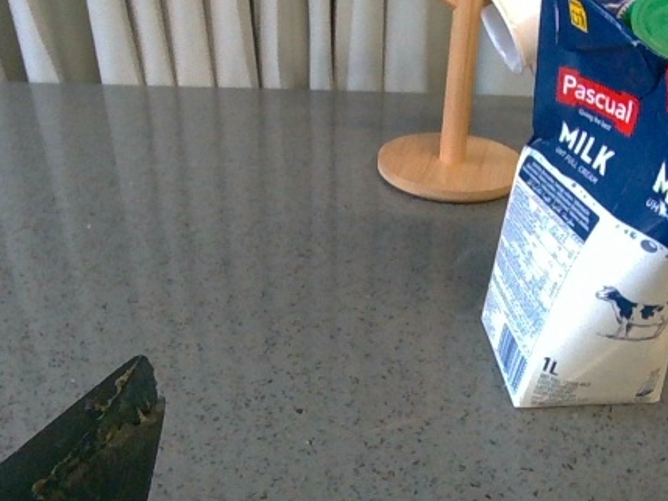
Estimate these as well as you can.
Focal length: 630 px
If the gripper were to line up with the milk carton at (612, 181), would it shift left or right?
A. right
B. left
A
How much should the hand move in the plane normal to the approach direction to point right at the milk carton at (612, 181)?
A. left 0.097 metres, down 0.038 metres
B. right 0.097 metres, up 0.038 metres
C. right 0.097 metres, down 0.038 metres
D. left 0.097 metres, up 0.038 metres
C
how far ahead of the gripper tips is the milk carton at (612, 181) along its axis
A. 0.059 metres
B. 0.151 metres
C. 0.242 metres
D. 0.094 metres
B
